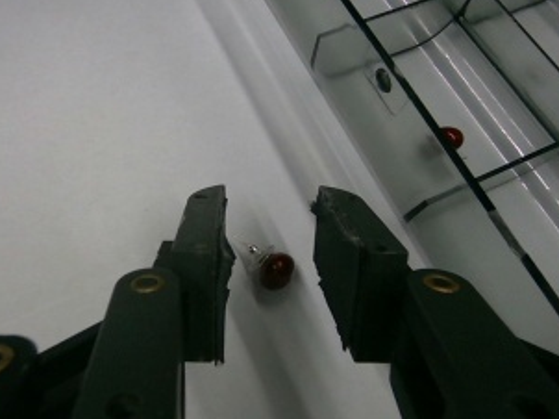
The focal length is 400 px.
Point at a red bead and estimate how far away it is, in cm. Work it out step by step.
Pixel: (278, 266)
Edge pixels: (276, 253), (276, 288)
Span in the image = 288 - 253 = 35 px
True span ≈ 1.0 cm
Distance = focal length * true span / span in the image = 400 * 1.0 / 35 = 11.4 cm
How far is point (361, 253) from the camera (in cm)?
6.9
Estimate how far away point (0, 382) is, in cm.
5.0
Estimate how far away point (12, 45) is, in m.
0.15
